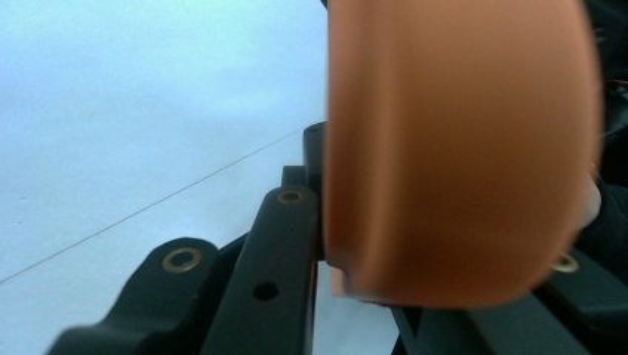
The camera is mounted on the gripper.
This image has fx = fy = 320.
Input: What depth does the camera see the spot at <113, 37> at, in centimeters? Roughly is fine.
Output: 23
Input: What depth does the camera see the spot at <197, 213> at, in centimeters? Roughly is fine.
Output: 21
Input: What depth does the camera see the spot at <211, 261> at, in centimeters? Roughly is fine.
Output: 6
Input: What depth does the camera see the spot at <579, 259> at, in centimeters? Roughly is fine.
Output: 6
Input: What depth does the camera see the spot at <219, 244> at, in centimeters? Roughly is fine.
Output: 21
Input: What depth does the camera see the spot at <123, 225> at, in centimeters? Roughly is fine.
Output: 18
